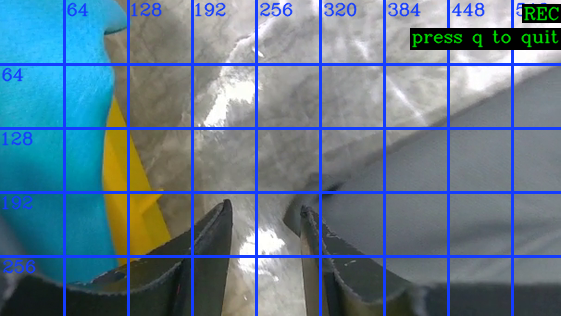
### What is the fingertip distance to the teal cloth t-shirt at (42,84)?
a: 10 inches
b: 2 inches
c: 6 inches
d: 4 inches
d

